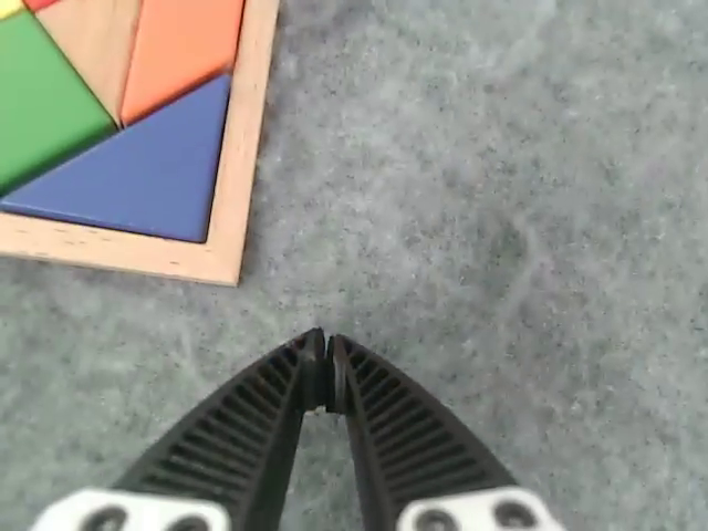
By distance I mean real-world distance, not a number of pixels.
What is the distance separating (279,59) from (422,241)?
0.070 m

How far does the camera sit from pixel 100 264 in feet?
0.411

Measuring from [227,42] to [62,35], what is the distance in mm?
41

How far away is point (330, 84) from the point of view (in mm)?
155

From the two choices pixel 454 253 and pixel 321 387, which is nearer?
pixel 321 387

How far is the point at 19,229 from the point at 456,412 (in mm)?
126

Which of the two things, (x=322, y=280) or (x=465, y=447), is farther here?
(x=322, y=280)

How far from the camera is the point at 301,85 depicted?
0.501 ft

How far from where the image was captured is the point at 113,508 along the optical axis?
0.238 feet

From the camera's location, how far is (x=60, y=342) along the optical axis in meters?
0.128

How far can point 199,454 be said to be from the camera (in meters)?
0.086

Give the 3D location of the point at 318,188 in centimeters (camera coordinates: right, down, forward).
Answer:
(-0.9, -2.1, 14.9)

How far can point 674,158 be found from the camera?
18.0 centimetres

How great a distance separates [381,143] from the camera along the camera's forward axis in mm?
156

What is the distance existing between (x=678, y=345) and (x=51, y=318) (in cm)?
19.1

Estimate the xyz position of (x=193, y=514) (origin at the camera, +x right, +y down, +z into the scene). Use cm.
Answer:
(-2.2, 3.6, 7.2)

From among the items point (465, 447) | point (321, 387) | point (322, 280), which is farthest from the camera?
point (322, 280)

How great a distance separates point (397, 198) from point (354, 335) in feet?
0.144

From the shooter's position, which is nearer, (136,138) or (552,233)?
(136,138)

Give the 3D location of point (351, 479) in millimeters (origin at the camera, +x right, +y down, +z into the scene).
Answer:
(1, 61, 139)

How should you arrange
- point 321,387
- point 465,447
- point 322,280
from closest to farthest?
point 465,447
point 321,387
point 322,280

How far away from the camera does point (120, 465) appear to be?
5.03 inches
